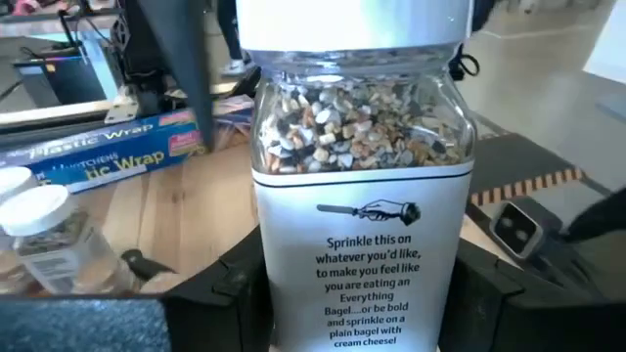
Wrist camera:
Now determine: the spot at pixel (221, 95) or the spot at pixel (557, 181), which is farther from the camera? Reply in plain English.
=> The spot at pixel (557, 181) is further.
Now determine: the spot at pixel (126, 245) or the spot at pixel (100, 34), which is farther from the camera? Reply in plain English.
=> The spot at pixel (100, 34) is further.
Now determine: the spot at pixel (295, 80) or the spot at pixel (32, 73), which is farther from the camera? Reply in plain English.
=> The spot at pixel (32, 73) is further.
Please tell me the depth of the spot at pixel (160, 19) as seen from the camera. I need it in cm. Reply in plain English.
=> The camera is 10.6 cm from the spot at pixel (160, 19).
